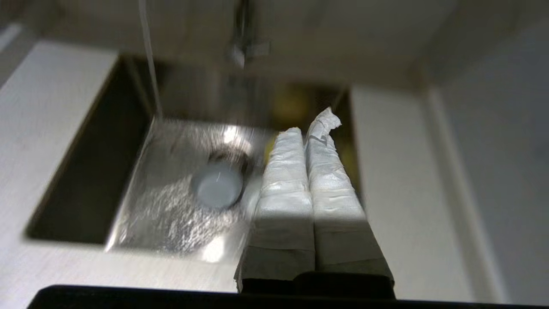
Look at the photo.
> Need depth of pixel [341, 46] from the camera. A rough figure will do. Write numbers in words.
sixty-five centimetres
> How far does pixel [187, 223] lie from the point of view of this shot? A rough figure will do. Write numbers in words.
sixty-five centimetres
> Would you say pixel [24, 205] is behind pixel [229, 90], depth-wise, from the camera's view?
no
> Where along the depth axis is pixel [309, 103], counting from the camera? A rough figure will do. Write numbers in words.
seventy centimetres
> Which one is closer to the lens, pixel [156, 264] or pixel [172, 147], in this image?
pixel [156, 264]
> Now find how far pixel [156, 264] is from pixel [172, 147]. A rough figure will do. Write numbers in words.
forty centimetres
